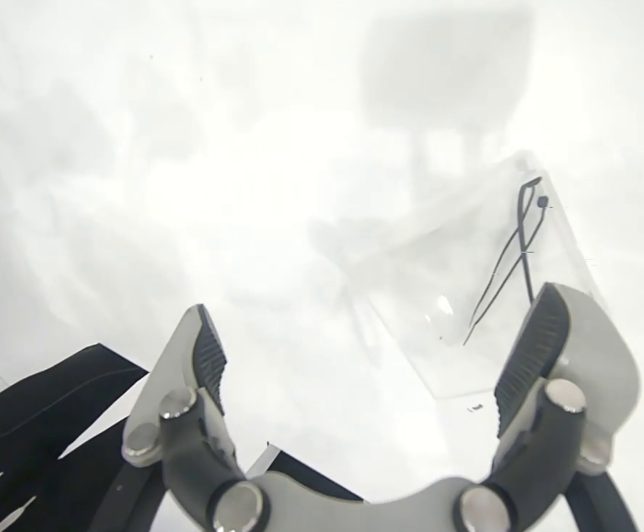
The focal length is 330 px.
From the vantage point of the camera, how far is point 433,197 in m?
0.162

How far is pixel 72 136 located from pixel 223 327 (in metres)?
0.171

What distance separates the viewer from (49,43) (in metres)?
0.228

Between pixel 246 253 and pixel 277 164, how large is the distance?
0.232 feet

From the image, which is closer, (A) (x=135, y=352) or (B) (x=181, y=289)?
(B) (x=181, y=289)

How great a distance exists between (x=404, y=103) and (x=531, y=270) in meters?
0.104

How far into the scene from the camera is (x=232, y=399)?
340 mm

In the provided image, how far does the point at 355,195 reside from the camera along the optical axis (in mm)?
181

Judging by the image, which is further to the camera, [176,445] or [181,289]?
[181,289]

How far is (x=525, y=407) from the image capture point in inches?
2.74

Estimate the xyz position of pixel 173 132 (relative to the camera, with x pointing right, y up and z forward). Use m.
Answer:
(-0.089, 0.081, 0.217)

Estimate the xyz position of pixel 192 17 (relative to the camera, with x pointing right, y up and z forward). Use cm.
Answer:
(-6.2, 12.3, 17.9)

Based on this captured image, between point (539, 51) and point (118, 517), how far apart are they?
7.62 inches

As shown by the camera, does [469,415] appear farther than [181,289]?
No

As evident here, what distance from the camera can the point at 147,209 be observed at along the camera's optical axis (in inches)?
10.18

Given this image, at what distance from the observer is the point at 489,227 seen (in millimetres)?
155

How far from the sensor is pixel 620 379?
0.066 m
